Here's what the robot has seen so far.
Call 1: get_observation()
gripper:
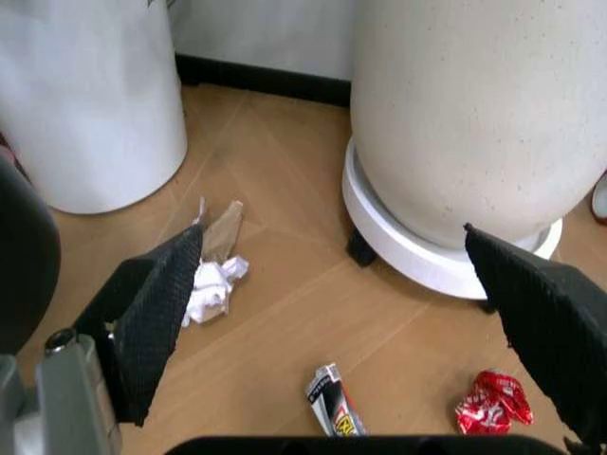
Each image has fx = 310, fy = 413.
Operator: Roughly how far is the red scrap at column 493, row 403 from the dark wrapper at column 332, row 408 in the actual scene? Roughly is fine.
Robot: Around 214 mm, point to point.
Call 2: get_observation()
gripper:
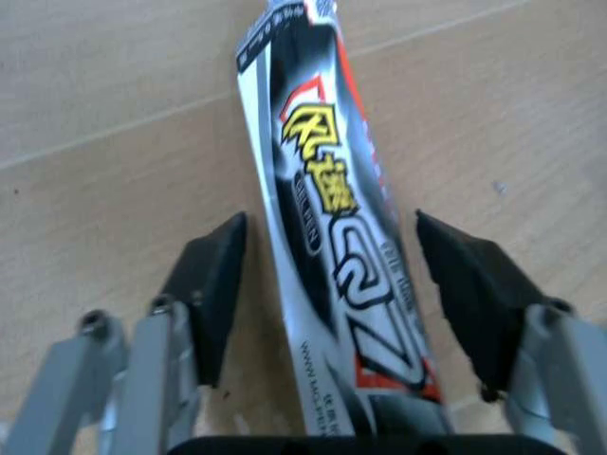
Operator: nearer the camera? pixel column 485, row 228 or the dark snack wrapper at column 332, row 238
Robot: Looks like the dark snack wrapper at column 332, row 238.
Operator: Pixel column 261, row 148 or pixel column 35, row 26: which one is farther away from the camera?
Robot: Pixel column 35, row 26 is farther.
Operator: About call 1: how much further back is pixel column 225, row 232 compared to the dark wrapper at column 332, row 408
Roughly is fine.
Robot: It's 189 mm farther away.
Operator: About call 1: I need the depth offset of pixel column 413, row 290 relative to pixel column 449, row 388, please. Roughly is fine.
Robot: About 98 mm further away.
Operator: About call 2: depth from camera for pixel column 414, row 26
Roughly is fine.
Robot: It's about 174 mm away.
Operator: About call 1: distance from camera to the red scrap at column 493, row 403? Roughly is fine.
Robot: About 406 mm.
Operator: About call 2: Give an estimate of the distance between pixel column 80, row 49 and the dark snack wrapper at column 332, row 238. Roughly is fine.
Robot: Somewhere around 171 mm.
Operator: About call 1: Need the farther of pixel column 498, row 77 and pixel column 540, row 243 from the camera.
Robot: Pixel column 540, row 243 is further.
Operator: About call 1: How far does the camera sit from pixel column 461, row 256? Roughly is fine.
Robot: Around 472 mm.
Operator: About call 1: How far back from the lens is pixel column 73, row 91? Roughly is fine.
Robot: Roughly 514 mm.
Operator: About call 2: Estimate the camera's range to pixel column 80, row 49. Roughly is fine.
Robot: 174 mm or so.
